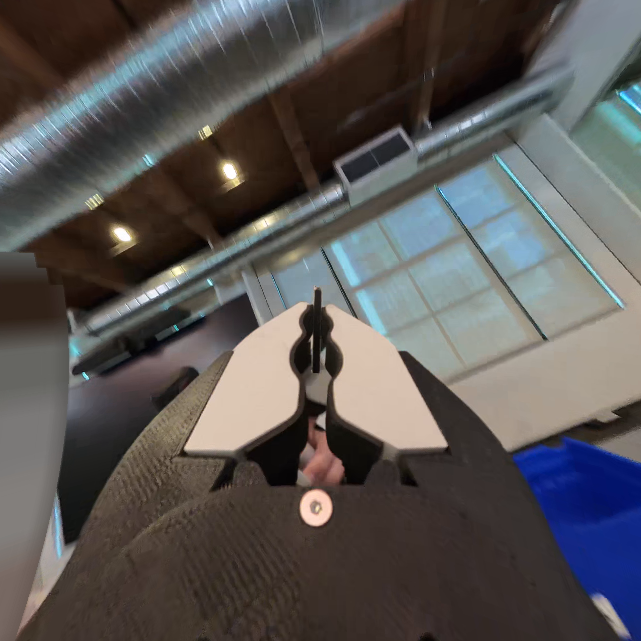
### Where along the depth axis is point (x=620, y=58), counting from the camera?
From the lens, point (x=620, y=58) is about 6.6 feet away.

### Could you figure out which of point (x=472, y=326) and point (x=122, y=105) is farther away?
Between point (x=472, y=326) and point (x=122, y=105), the object deeper in the scene is point (x=472, y=326).

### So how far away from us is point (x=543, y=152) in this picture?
Point (x=543, y=152) appears at a camera distance of 9.1 feet.

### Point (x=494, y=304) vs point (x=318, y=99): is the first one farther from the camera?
Yep

